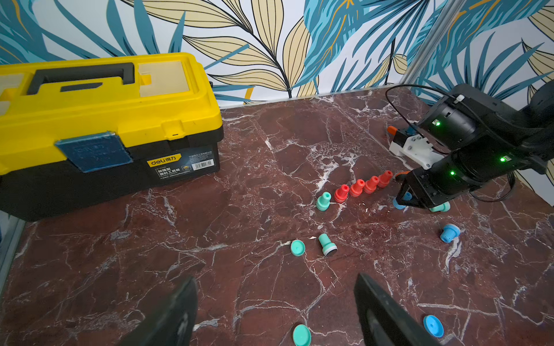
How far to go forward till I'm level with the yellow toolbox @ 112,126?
0.203 m.
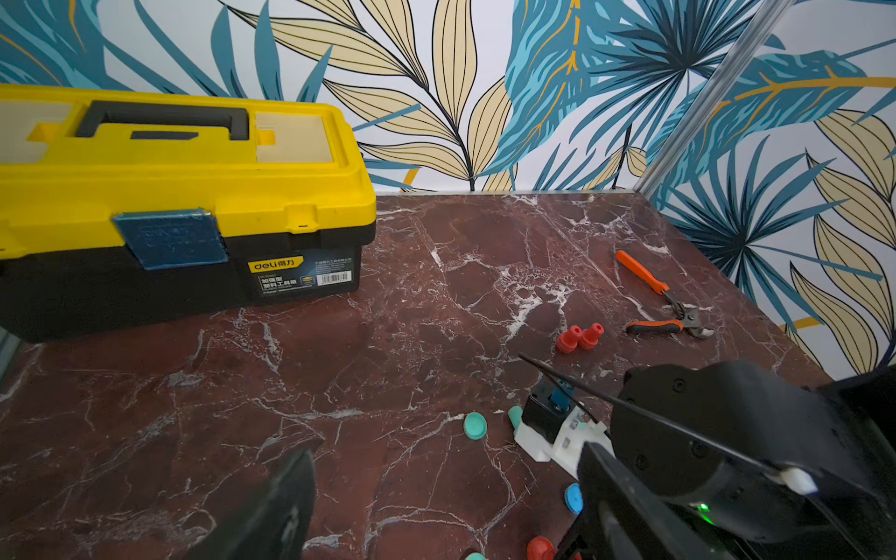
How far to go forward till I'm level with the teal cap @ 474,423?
0.192 m.
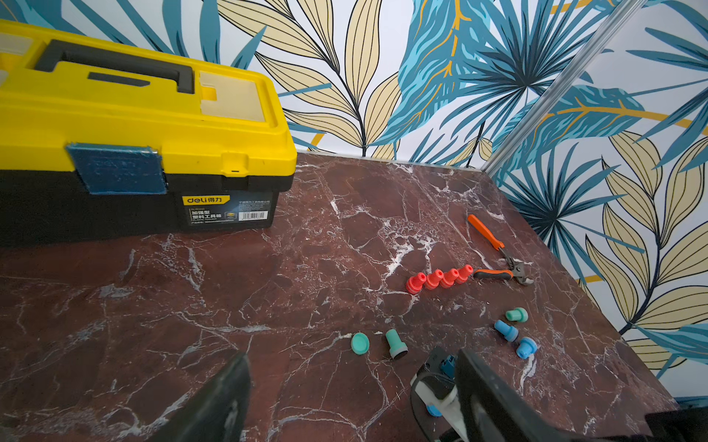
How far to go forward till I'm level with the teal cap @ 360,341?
0.186 m.
